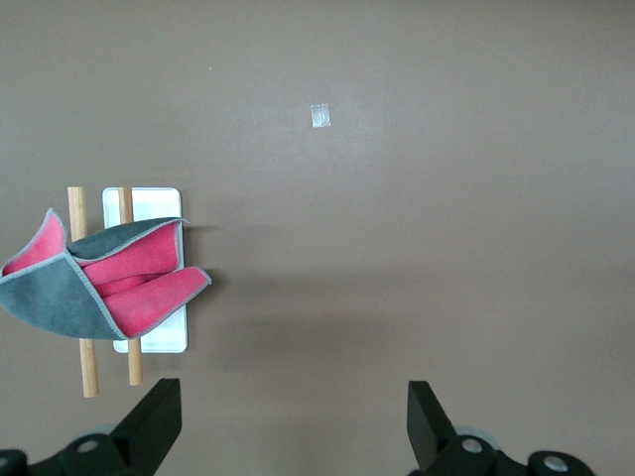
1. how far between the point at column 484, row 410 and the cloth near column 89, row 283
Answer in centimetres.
57.1cm
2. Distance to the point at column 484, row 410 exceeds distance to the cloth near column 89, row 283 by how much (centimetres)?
18.4cm
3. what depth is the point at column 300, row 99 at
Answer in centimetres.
52.1cm
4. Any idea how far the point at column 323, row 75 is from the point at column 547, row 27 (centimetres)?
30.8cm
